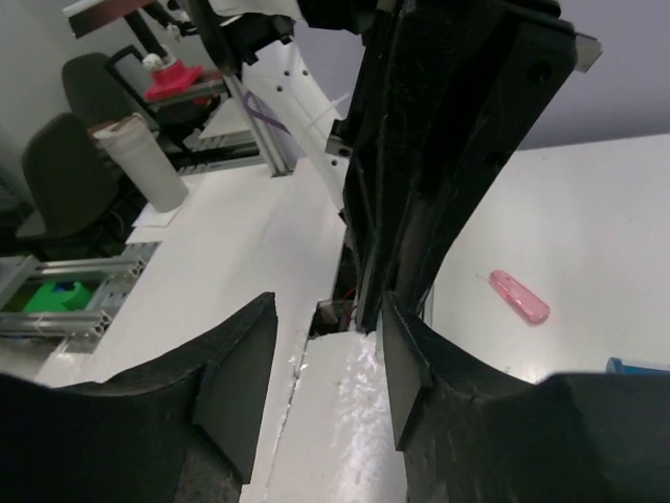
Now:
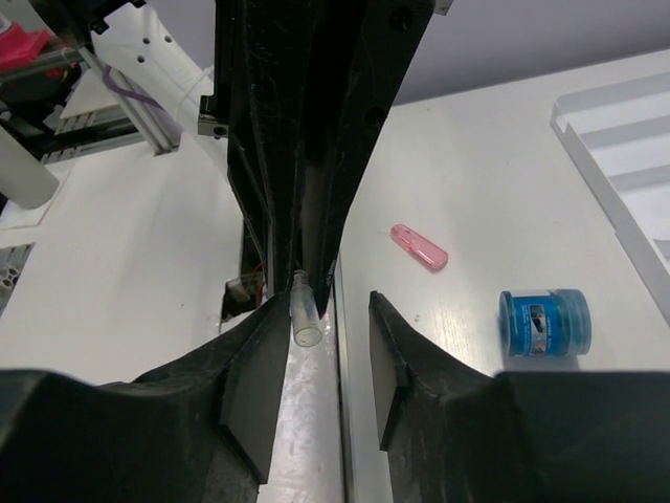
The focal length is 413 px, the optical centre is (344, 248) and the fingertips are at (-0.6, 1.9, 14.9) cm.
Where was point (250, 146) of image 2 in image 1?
[370, 169]
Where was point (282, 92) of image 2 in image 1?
[410, 125]
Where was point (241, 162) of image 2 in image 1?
[358, 183]
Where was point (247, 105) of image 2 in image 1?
[376, 133]
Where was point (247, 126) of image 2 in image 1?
[371, 152]
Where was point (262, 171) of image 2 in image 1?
[377, 193]
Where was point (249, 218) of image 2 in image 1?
[355, 235]
